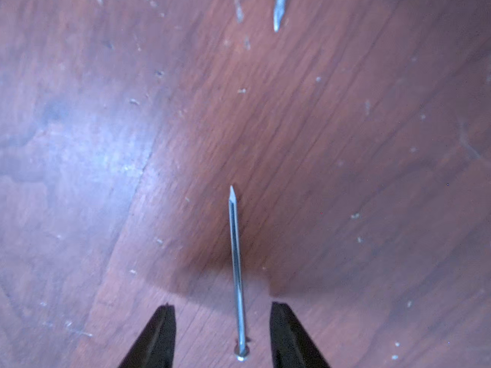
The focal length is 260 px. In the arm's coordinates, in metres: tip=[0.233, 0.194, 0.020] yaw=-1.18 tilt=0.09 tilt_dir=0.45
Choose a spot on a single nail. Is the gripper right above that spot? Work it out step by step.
Single nail: pixel (237, 267)
Where the gripper would land: (226, 296)
Error right in the image ≈ 0.004 m
Error up in the image ≈ 0.016 m
Image right, in the arm's axes = (cos(yaw), sin(yaw)) = (cos(-1.18), sin(-1.18)) = (0.381, -0.925)
Image up, in the arm's axes = (-sin(yaw), cos(yaw)) = (0.925, 0.381)
Move = error right · image right + error up · image up = 0.004 · (0.381, -0.925) + 0.016 · (0.925, 0.381) = (0.016, 0.002) m
New position = tip + move = (0.233, 0.194) + (0.016, 0.002) = (0.249, 0.196) m
Length of the move = √(0.016² + 0.002²) = 0.016 m
Lined up (within 0.02 m)? 0.016 < 0.02, so yes
